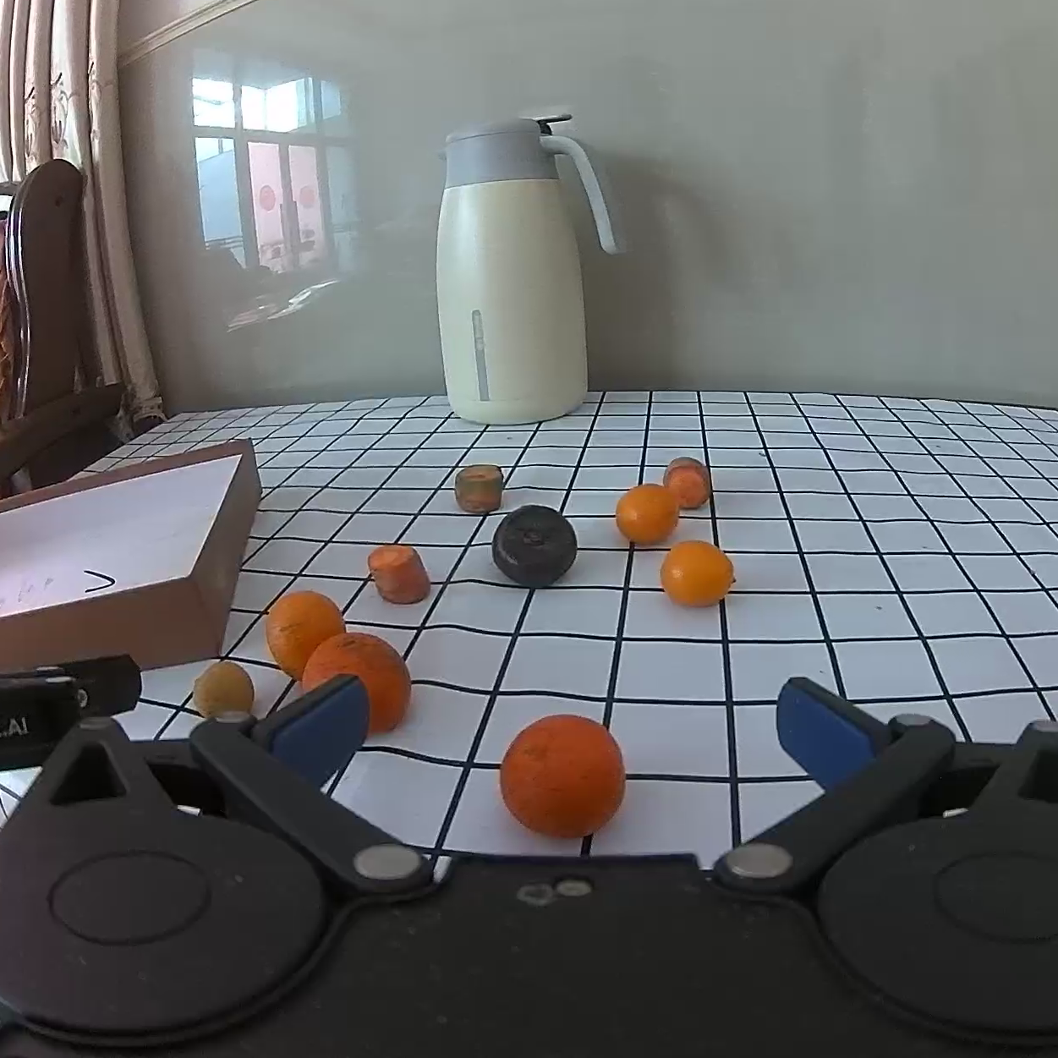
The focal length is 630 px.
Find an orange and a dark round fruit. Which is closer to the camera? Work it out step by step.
Orange: pixel (564, 765), depth ≈ 17.4 cm
Dark round fruit: pixel (536, 540), depth ≈ 31.4 cm
Compare the depths: 17.4 < 31.4
Closer: orange
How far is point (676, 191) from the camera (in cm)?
55.5
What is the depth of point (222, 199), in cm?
60.5
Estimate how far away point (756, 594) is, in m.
0.30
